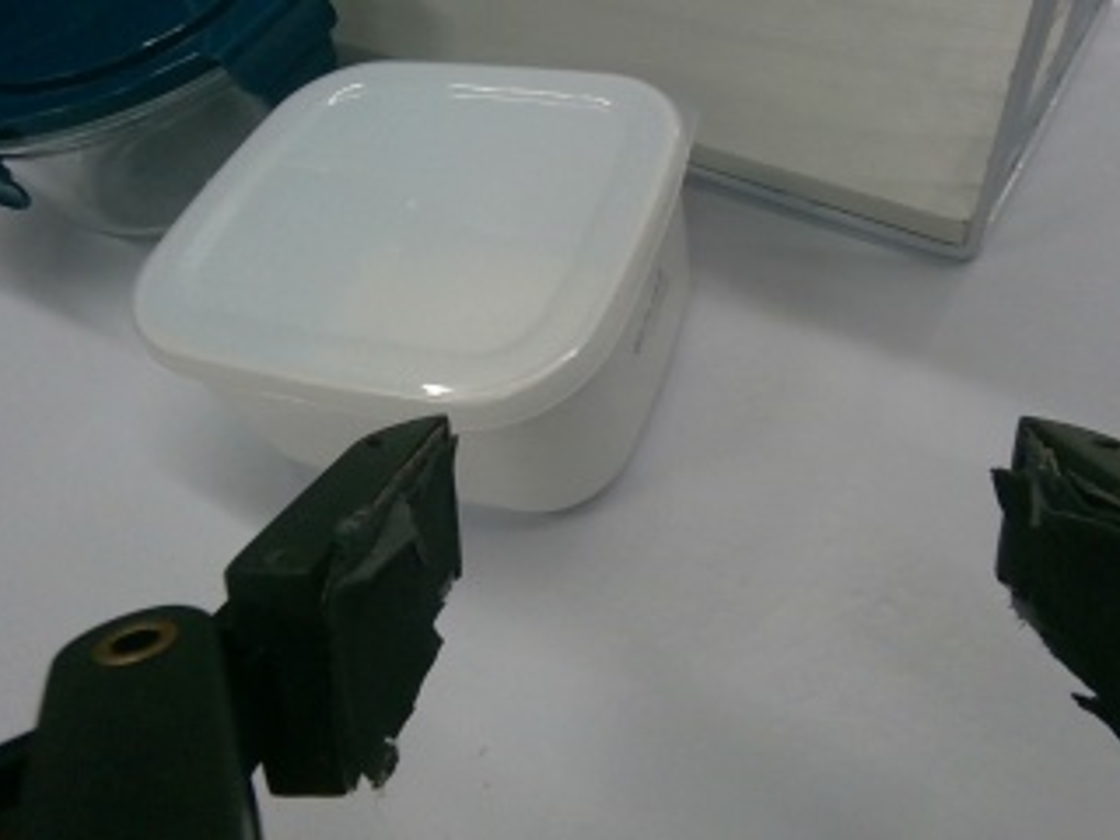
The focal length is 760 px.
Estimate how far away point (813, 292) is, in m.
0.238
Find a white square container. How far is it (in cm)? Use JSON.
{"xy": [421, 264], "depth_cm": 17.6}
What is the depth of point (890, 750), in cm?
16.7
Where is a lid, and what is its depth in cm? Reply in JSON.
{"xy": [40, 68], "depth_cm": 24.0}
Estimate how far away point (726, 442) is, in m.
0.214
